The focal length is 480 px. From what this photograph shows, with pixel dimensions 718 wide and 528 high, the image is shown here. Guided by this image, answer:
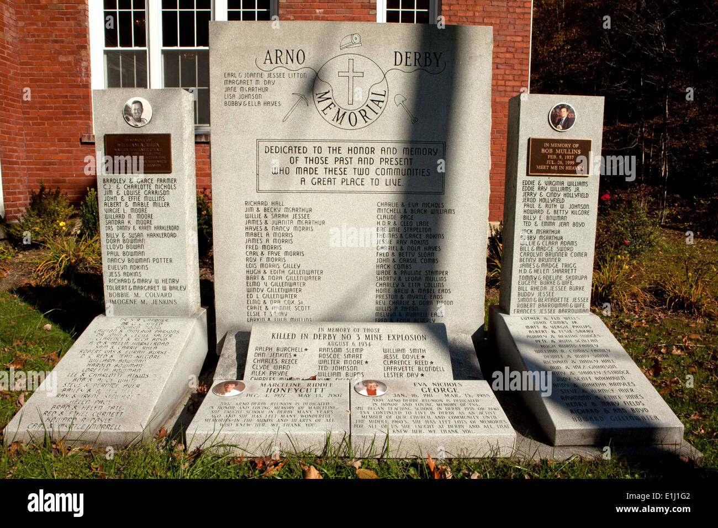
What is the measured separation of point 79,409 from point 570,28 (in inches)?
699

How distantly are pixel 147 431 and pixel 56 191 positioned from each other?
22.5 feet

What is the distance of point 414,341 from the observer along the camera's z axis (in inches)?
152

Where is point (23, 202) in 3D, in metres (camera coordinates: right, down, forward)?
(-6.03, -1.11, 8.59)

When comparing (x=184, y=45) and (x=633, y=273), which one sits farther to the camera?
(x=184, y=45)

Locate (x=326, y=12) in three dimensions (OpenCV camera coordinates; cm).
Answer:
(-56, -435, 826)

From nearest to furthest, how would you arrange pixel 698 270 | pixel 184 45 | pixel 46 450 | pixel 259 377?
1. pixel 46 450
2. pixel 259 377
3. pixel 698 270
4. pixel 184 45

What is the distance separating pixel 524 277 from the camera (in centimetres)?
409

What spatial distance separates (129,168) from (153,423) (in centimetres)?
206

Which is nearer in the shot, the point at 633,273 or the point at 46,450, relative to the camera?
the point at 46,450

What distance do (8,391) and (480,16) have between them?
8.45 meters

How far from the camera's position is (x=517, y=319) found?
4.07 meters

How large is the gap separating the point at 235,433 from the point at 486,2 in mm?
8235

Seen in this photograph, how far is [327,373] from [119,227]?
7.00 feet

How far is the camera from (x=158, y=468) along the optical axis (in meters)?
2.72

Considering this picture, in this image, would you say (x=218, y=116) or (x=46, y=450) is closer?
(x=46, y=450)

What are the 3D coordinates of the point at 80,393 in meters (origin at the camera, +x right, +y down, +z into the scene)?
(-1.93, 0.90, 3.31)

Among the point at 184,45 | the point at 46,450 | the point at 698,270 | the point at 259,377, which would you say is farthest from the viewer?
the point at 184,45

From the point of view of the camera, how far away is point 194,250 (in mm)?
4141

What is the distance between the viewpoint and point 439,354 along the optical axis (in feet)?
12.5

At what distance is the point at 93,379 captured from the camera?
11.2 ft

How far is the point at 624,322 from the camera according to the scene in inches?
215

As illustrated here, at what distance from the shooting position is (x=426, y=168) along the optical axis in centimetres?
411
